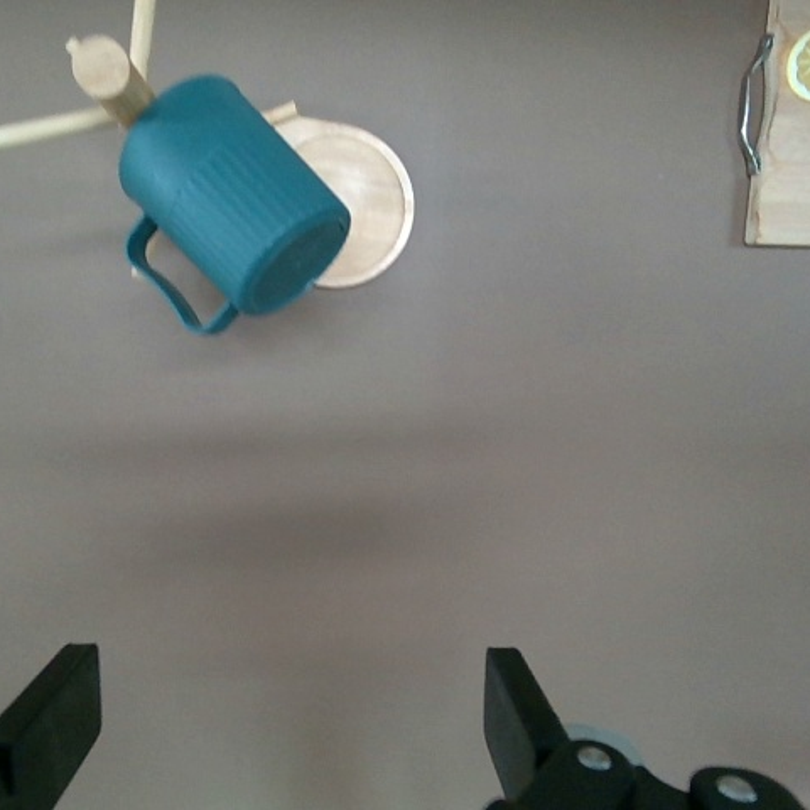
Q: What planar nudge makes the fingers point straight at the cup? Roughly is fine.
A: Left 54 millimeters, then up 168 millimeters.
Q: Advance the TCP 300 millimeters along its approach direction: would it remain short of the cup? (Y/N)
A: N.
